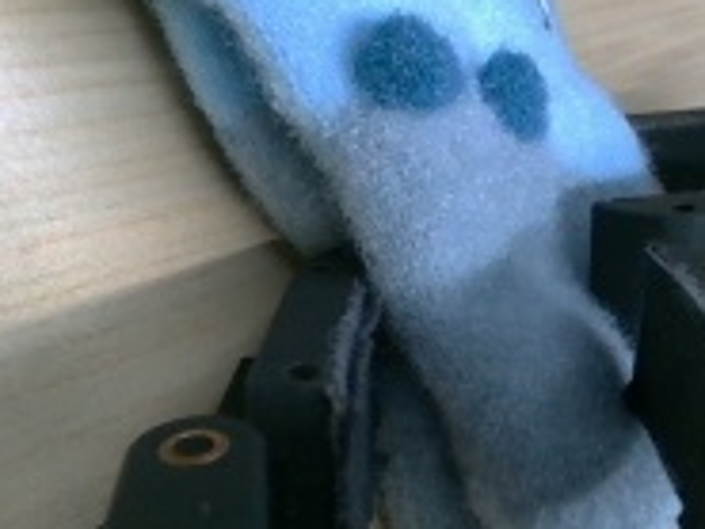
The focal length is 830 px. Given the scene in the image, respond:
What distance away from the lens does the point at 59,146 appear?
0.092m

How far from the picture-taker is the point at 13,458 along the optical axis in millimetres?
81

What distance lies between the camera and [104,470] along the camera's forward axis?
0.285 ft

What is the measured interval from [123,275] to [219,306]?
12 millimetres

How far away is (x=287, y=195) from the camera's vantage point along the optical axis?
0.095m

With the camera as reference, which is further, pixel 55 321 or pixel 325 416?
pixel 55 321

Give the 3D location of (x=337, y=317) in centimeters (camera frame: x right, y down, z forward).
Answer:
(-0.1, 0.5, 7.9)

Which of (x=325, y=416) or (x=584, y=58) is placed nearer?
(x=325, y=416)

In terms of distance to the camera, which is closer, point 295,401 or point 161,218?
point 295,401

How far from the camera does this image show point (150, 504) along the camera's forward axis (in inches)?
2.16

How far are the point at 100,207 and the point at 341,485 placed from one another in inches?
1.73

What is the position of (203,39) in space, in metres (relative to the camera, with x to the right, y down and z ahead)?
(-0.015, -0.024, 0.089)

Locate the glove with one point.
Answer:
(470, 279)

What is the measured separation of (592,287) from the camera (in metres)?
0.103

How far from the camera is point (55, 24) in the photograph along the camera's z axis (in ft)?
0.312

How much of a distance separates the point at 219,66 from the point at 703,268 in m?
0.055

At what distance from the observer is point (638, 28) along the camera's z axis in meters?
0.199
